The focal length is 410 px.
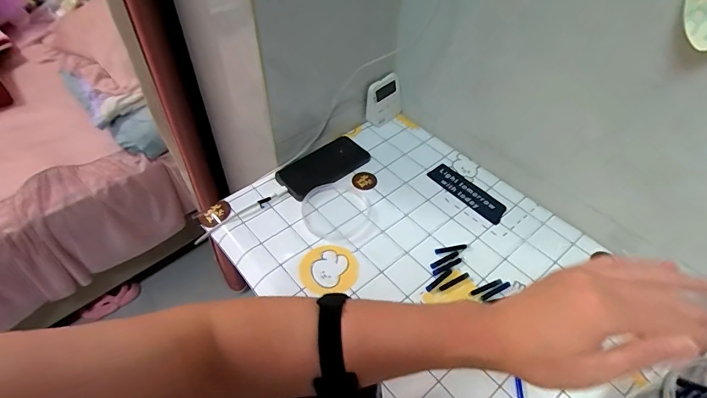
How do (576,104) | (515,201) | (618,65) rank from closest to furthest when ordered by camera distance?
(618,65) < (576,104) < (515,201)

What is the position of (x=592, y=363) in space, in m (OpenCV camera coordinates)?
(0.166, 0.114, 0.288)

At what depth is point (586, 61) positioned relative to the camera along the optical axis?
0.531m

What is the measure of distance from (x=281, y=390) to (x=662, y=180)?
0.496 meters

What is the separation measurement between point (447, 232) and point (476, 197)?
0.095 meters

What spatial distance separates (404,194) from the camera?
2.160 feet

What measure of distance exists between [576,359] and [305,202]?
1.404 ft

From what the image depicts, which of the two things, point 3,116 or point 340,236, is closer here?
point 340,236

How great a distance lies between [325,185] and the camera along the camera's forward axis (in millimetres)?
650

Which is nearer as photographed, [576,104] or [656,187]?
[656,187]

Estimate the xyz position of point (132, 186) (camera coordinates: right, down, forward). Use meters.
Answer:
(-0.561, -0.031, 1.048)

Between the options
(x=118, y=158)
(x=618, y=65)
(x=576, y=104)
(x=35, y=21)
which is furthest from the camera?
(x=35, y=21)

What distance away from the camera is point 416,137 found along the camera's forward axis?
2.481 feet

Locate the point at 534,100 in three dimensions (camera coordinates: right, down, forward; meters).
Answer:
(0.269, -0.147, 0.614)

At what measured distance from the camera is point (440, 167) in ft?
2.294

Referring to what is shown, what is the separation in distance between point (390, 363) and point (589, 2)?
47.4 centimetres

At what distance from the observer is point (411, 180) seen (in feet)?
2.226

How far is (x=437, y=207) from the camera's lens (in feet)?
2.110

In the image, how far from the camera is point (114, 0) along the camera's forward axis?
0.700 m

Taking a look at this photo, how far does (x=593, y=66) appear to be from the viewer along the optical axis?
52.5cm

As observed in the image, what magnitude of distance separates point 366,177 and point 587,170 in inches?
12.81

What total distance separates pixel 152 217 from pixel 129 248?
10.2 cm

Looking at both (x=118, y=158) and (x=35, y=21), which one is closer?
(x=118, y=158)
